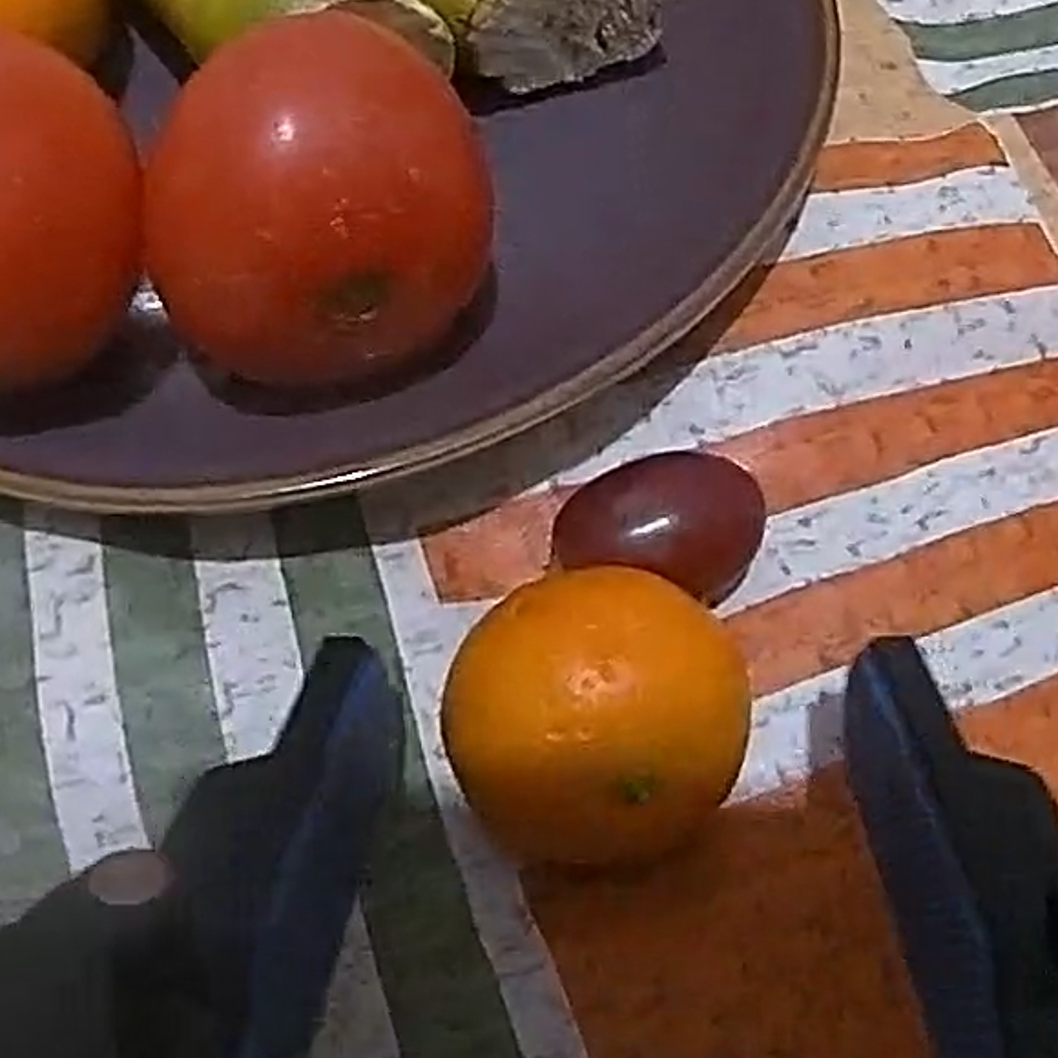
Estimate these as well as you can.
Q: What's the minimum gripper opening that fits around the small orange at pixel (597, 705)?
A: I'd estimate 3.3cm.
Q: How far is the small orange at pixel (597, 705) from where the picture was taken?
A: 11.2cm, roughly.
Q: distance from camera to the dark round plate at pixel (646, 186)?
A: Depth: 16.8cm.
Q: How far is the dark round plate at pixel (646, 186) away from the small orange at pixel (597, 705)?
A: approx 8.4cm
